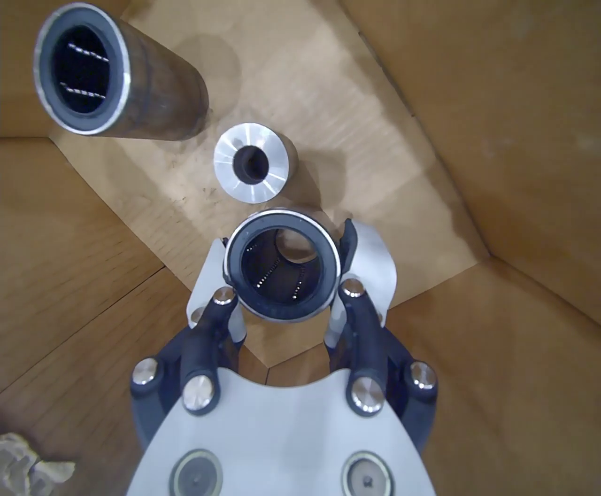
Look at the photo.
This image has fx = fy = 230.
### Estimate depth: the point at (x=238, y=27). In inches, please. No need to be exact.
5 inches.

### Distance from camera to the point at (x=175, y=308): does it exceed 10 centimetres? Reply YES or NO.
YES.

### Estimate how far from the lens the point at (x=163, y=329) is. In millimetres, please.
160 millimetres.

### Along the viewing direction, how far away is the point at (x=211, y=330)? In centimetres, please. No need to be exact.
8 centimetres.

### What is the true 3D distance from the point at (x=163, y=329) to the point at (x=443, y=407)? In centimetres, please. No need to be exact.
18 centimetres.

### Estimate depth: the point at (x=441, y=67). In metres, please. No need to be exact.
0.08 metres.

